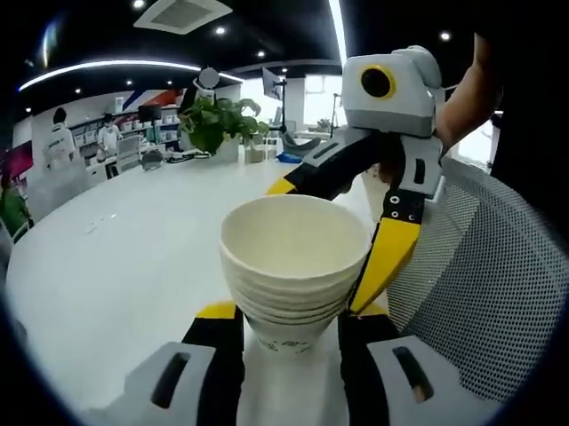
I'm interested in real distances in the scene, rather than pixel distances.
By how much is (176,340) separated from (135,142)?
3130mm

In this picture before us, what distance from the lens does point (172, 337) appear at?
12.4cm

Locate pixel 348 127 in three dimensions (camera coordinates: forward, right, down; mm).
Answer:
(155, 55, -79)

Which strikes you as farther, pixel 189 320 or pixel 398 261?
pixel 189 320

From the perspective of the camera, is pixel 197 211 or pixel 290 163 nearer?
pixel 197 211

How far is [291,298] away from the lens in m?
0.06

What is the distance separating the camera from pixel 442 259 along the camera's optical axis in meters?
0.17

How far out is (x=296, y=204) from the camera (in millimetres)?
114

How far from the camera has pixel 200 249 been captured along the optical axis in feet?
0.82

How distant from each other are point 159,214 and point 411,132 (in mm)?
442

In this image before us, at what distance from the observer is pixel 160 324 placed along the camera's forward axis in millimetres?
133

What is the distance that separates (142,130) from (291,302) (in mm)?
5247

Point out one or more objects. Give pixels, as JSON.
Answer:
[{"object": "round white table", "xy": [116, 257]}]

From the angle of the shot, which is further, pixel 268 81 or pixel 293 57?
pixel 293 57

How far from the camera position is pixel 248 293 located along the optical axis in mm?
69

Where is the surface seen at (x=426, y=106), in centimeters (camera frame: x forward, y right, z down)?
(8.7, 9.5, -7.4)

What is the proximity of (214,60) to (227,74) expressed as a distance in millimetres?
903

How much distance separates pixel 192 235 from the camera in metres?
0.28
